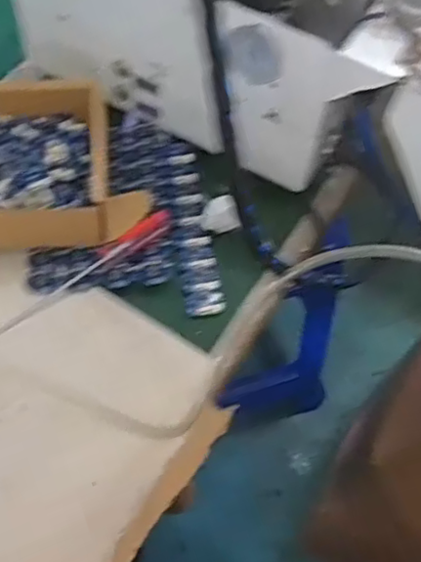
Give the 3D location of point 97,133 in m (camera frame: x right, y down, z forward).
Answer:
(-0.095, -0.120, 0.540)

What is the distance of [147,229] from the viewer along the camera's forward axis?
1.751ft

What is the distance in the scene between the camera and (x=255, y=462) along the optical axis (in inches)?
45.02

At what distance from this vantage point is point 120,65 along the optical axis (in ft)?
1.881

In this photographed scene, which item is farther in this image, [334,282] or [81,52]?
[81,52]

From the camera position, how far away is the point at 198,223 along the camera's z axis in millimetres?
550

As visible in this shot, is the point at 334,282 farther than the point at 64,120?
No

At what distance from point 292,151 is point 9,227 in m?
0.240

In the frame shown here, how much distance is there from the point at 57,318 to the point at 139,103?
221 mm

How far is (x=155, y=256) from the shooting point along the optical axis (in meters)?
0.531

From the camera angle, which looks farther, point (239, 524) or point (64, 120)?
point (239, 524)

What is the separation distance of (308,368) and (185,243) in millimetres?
653

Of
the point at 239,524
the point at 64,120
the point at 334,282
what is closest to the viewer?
the point at 334,282

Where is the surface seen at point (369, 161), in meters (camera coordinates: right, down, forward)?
(0.130, -0.095, 0.543)

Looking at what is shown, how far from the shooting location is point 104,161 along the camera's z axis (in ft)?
1.772

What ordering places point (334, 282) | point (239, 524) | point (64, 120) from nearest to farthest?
1. point (334, 282)
2. point (64, 120)
3. point (239, 524)

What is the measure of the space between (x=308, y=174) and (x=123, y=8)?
7.93 inches

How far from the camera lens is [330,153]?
0.564 m

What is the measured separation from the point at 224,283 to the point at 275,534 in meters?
0.770

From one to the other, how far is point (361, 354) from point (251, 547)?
538mm

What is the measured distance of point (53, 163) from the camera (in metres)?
0.533

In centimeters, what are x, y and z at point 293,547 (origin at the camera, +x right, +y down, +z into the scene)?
(14.2, 45.5, 103.4)

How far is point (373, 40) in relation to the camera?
0.468 metres
